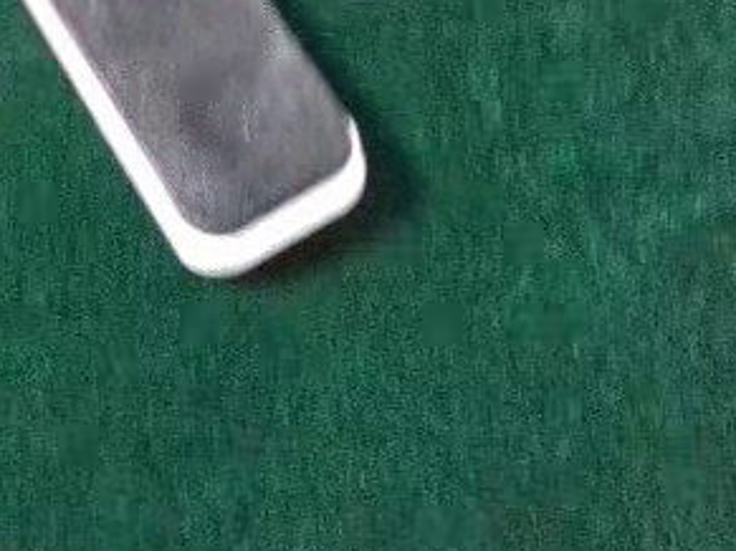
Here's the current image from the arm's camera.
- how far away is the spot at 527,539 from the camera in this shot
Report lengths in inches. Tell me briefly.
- In camera coordinates, the spot at 527,539 has a depth of 16.5 in.
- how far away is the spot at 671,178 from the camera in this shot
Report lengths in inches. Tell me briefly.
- In camera coordinates, the spot at 671,178 has a depth of 18.1 in.
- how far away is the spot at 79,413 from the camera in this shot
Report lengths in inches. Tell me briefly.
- In camera coordinates, the spot at 79,413 has a depth of 17.0 in.
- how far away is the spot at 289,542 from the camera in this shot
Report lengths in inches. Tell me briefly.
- In camera coordinates, the spot at 289,542 has a depth of 16.5 in.
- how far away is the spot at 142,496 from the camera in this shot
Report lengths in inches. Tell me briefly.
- In camera coordinates, the spot at 142,496 has a depth of 16.7 in.
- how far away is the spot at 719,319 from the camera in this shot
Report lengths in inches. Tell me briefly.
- In camera coordinates, the spot at 719,319 has a depth of 17.4 in.
